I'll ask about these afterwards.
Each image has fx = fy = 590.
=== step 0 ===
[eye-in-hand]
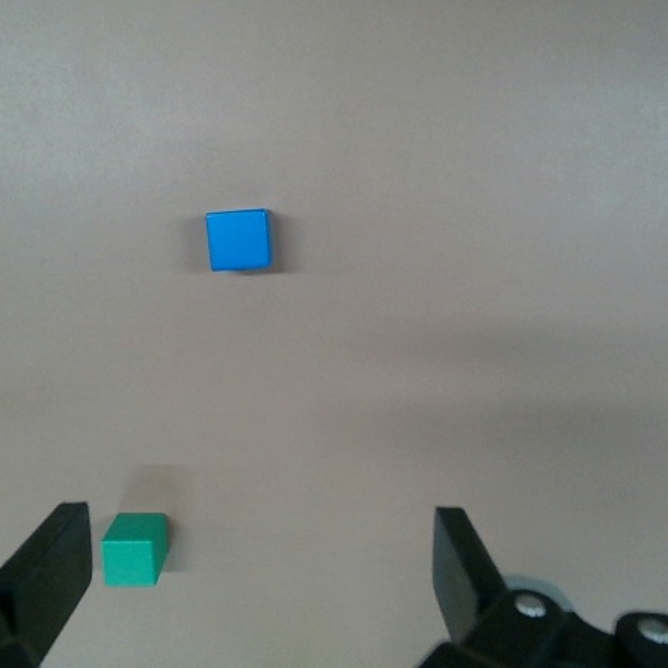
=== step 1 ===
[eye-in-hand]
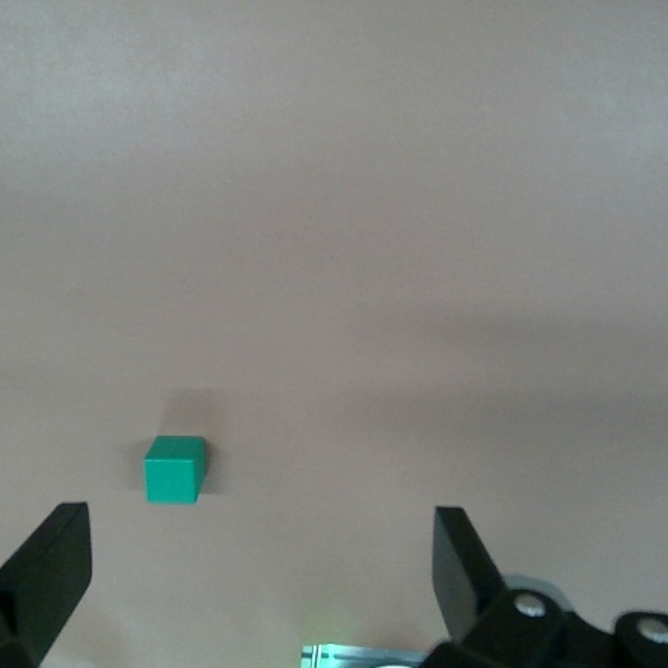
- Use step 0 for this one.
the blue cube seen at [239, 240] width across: 6 cm
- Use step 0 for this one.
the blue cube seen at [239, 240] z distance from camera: 49 cm
